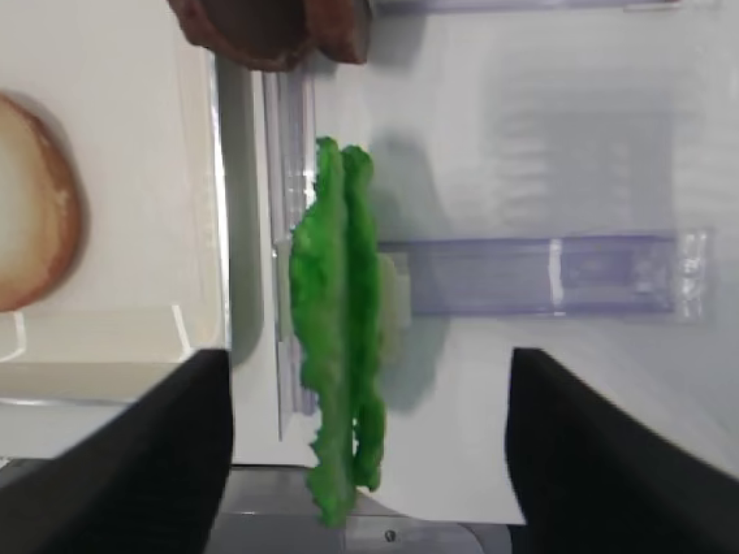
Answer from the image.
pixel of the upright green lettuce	(338,345)
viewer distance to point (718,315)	26.8cm
